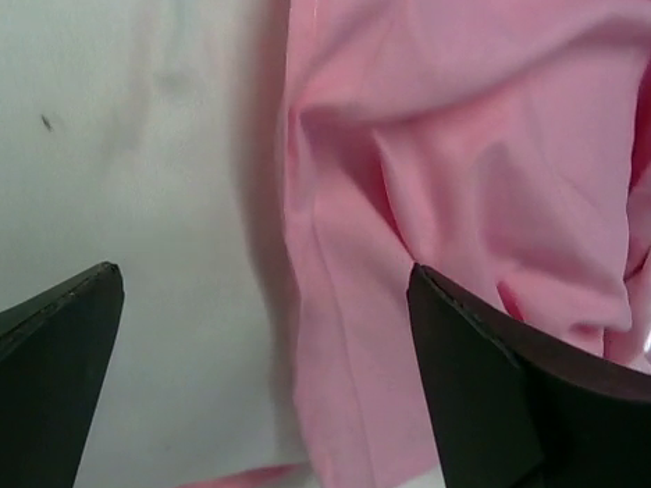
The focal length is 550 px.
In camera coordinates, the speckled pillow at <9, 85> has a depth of 7.3 inches.
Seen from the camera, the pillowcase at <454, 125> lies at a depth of 9.6 inches.
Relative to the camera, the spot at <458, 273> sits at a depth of 9.4 inches.
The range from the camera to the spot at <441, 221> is 9.4 inches.
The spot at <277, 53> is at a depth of 8.8 inches.
